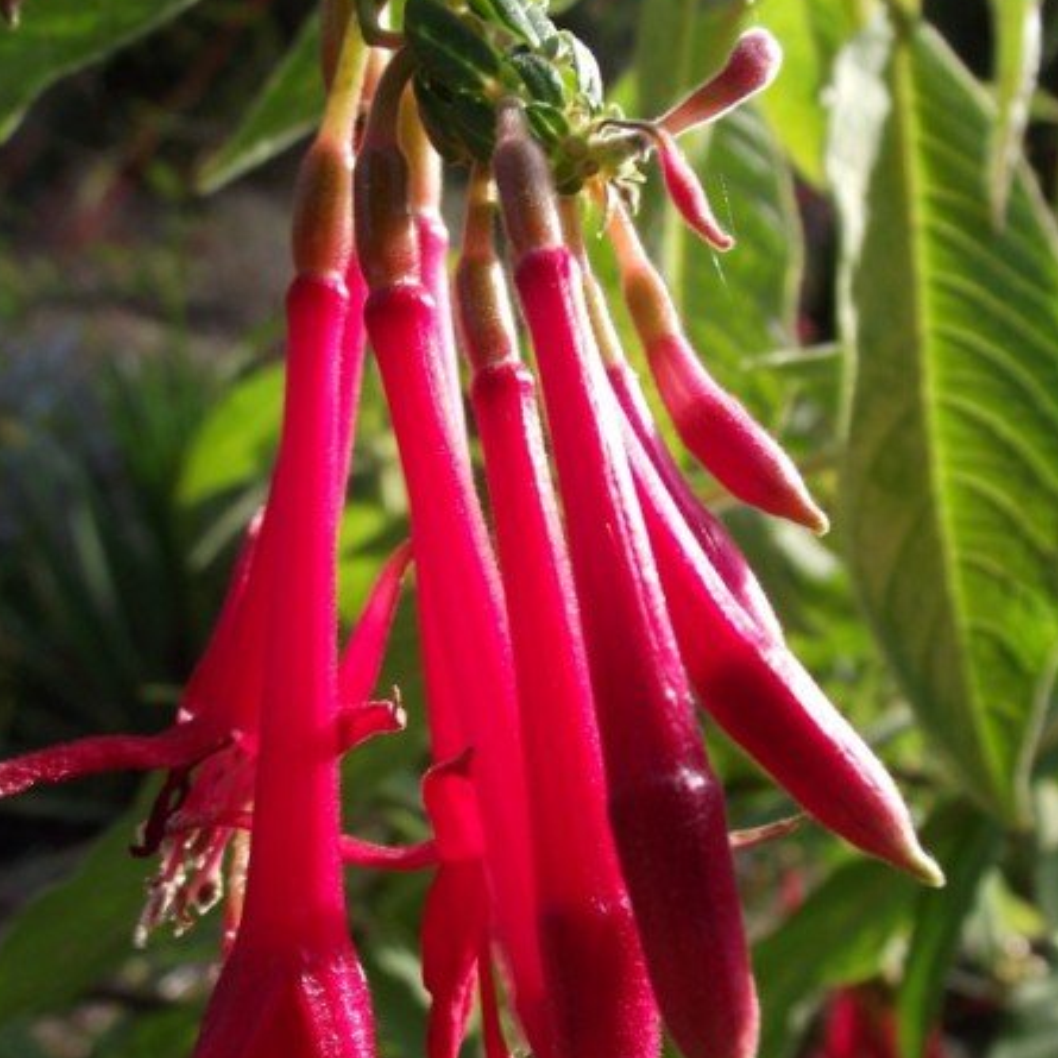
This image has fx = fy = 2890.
What's the distance to the green leaf @ (959, 412) from the camera position? Answer in a sentence. Answer: The scene depth at the green leaf @ (959, 412) is 0.227 m.
